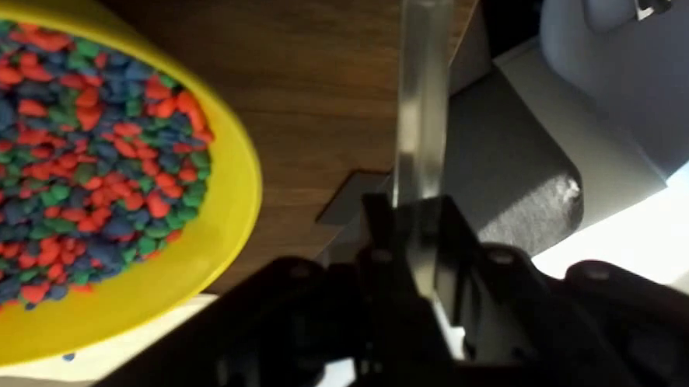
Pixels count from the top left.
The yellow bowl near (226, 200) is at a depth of 21 centimetres.
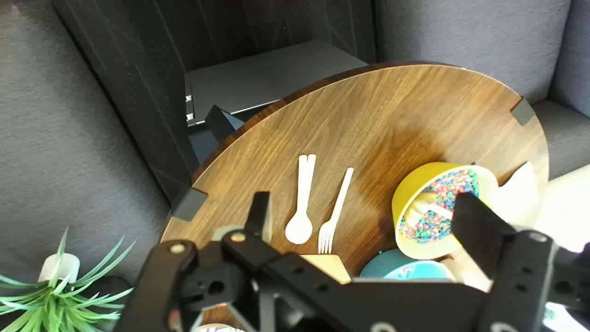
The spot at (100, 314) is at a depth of 105 centimetres.
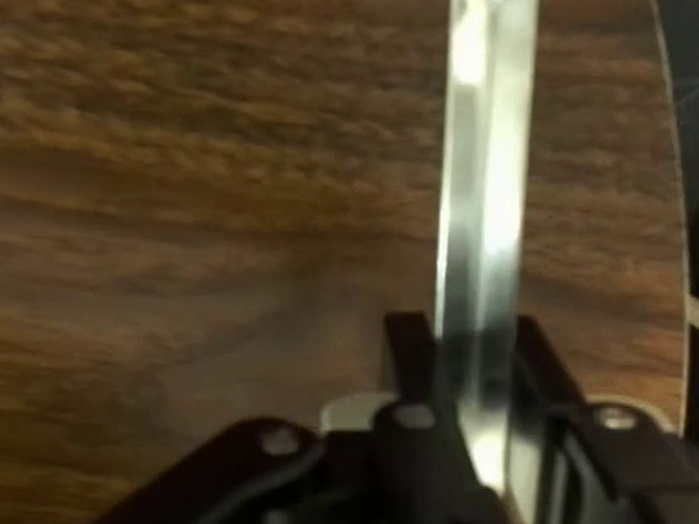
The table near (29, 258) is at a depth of 17 centimetres.
